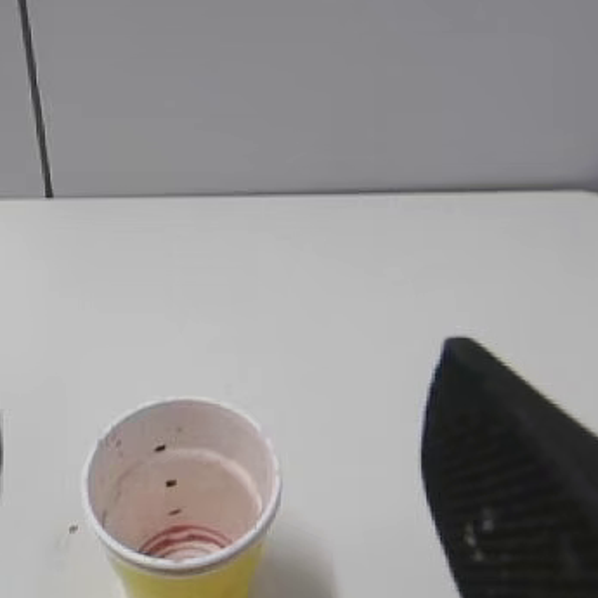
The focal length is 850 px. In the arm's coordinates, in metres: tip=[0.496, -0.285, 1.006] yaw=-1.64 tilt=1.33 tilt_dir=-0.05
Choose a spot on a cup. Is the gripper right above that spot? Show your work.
Cup: at (181, 539)
Where the gripper would land: below the picture
Error right in the picture: about -0.022 m
Error up in the picture: about 0.122 m
Picture right, in the arm's axes = (cos(yaw), sin(yaw)) = (cos(-1.64), sin(-1.64)) = (-0.069, -0.998)
Picture up, in the arm's axes = (-sin(yaw), cos(yaw)) = (0.998, -0.069)
Move = error right * picture right + error up * picture up = -0.022 * (-0.069, -0.998) + 0.122 * (0.998, -0.069) = (0.123, 0.014) m
Target = tip + move = (0.496, -0.285) + (0.123, 0.014) = (0.619, -0.271) m
Distance to move = sqrt(0.123^2 + 0.014^2) = 0.124 m
Lined up (within 0.02 m)? 0.124 >= 0.02, so no
